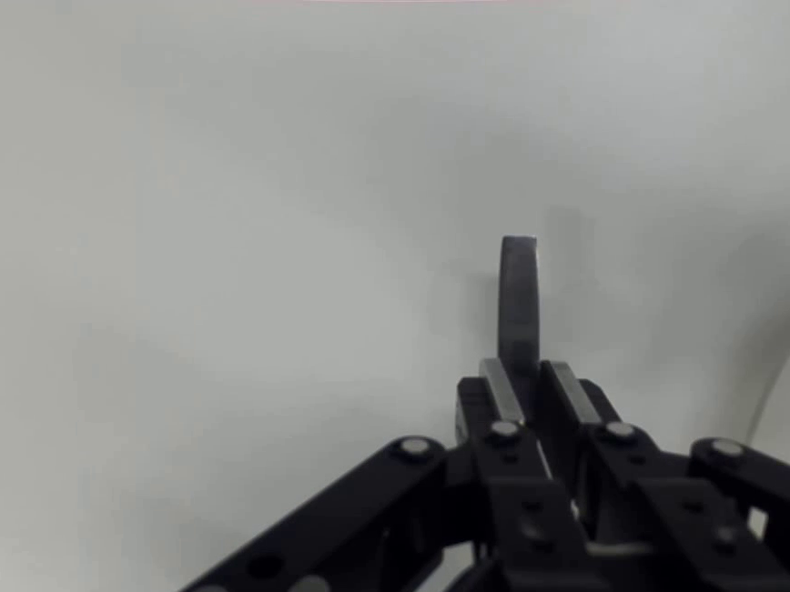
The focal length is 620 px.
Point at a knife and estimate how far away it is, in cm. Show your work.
Position in the image: (519, 292)
Endpoints: (518, 236), (518, 384)
Apparent span = 384 - 236 = 148 px
Actual span ≈ 4.2 cm
Depth = focal length · actual span / apparent span = 620 · 4.2 / 148 = 17.6 cm
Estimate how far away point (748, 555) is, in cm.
8.4
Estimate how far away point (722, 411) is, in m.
0.184
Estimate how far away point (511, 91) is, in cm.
19.0
